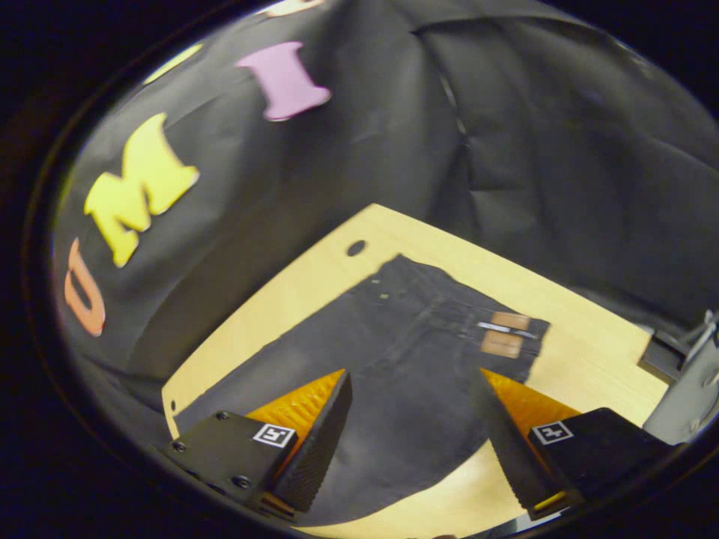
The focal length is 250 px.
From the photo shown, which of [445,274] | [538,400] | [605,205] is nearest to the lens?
[538,400]

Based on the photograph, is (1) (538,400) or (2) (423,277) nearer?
(1) (538,400)

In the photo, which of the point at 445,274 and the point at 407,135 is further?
the point at 407,135

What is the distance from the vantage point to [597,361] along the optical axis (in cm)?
14.5

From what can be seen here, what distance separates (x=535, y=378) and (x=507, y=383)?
0.483ft

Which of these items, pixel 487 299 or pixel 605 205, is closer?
pixel 487 299

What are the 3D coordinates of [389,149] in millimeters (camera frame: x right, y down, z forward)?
(72, -402, 623)

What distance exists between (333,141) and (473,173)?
527 millimetres

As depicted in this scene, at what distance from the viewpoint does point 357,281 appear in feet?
1.513

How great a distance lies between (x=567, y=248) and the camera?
26.57 inches

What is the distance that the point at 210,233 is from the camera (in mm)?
520

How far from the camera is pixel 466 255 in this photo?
0.370m

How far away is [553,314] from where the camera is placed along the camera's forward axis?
218mm

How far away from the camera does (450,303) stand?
1.020 ft

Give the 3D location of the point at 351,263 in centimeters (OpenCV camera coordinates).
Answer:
(-1.7, -1.4, 51.8)

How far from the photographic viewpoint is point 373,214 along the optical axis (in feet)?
2.156

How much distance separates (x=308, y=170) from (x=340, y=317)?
0.427 m

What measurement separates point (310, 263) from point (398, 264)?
268mm

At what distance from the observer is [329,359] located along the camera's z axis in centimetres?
34.8

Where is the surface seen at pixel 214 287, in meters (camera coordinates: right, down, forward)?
(-0.419, 0.051, 0.593)

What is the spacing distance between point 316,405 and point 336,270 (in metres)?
0.435

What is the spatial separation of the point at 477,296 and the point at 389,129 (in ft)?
1.938

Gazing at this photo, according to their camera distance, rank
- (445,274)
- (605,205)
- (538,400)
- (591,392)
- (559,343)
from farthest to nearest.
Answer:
1. (605,205)
2. (445,274)
3. (559,343)
4. (591,392)
5. (538,400)
